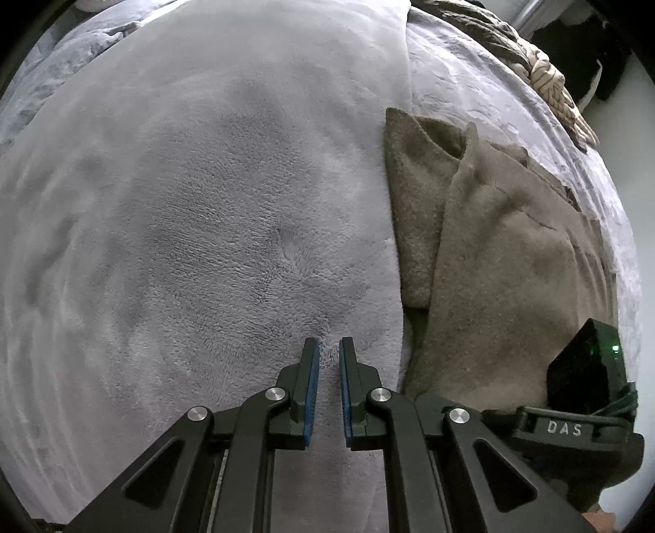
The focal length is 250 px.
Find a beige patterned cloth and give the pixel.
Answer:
[549, 82]

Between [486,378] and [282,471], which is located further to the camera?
[486,378]

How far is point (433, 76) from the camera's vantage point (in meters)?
0.232

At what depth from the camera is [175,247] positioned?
11.8 cm

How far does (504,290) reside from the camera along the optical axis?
6.78 inches

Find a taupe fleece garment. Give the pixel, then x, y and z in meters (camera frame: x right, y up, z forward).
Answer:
(491, 254), at (0.136, 0.019, 0.178)

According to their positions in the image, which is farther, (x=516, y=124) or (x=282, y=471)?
(x=516, y=124)

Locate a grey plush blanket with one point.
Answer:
(184, 213)

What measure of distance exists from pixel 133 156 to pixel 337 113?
0.498ft

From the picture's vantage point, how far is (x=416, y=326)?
0.163 meters

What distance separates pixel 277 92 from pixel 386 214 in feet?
0.394

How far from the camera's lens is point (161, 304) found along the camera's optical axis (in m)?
0.113

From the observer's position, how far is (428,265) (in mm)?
168

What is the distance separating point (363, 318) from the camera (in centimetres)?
14.3

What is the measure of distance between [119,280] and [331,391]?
0.447 ft

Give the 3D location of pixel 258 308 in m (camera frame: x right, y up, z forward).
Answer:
(-0.036, -0.015, 0.125)

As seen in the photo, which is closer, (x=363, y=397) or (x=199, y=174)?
(x=363, y=397)

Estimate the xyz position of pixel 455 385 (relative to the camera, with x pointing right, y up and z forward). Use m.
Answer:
(0.089, -0.075, 0.150)

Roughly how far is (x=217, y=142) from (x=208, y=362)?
0.422 feet

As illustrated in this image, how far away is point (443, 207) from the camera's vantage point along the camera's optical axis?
0.181 m
